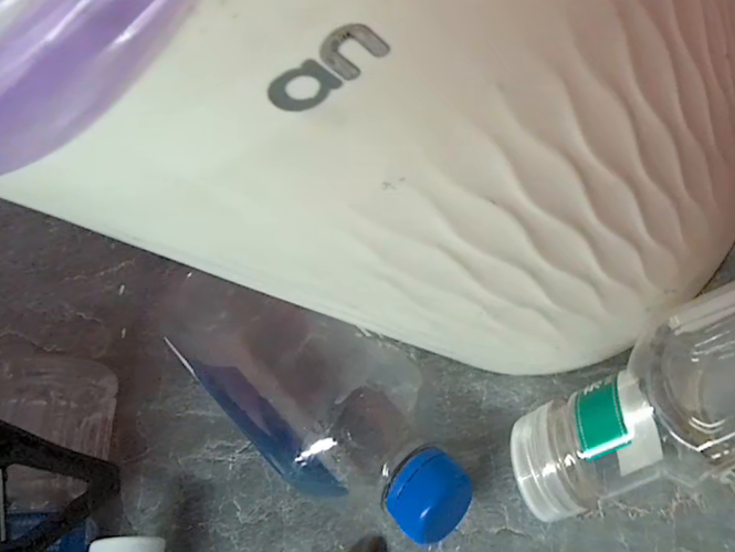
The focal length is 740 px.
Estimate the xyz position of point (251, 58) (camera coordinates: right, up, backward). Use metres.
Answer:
(-0.019, 0.036, -0.138)

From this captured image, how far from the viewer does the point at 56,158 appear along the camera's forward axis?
0.159 meters

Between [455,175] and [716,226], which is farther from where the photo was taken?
[716,226]

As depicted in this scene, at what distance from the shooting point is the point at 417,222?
19.5 centimetres

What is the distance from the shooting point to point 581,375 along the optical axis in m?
0.340

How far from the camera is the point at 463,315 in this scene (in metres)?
0.254

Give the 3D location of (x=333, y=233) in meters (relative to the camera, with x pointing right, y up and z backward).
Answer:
(-0.006, 0.010, -0.193)

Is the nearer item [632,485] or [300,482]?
[632,485]

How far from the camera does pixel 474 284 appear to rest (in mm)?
234

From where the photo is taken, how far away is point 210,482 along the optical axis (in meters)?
0.445

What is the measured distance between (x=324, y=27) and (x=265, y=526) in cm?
32.0

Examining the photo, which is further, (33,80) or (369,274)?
(369,274)

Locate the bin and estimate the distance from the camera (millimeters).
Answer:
[463,150], 175 millimeters

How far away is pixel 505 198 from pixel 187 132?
8.1 cm

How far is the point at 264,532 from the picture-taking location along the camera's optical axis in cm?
41.5

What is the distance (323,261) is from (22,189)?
0.065 meters

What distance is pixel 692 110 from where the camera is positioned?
0.726ft

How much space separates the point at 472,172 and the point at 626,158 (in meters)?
0.056

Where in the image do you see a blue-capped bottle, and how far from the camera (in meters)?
(318,393), 0.342 meters
